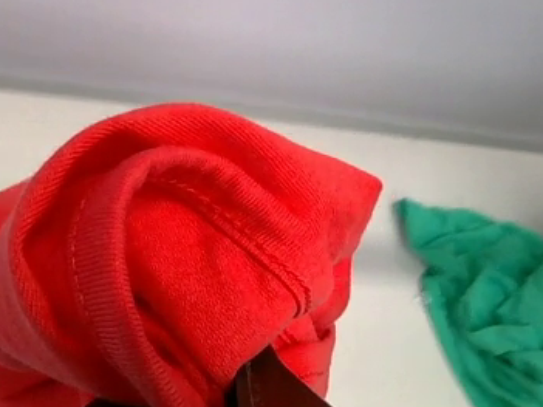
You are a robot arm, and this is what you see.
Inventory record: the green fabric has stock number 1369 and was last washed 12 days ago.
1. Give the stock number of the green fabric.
1369
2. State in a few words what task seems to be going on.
Picking up or handling cloth items
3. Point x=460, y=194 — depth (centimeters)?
76.9
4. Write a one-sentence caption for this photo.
A crumpled red cloth fills the foreground, with a green cloth lying on a white surface to the right.
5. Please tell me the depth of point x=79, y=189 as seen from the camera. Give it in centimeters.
10.6
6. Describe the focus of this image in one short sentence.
The nearby red fabric is fairly sharp, while the green fabric and the background are blurry.
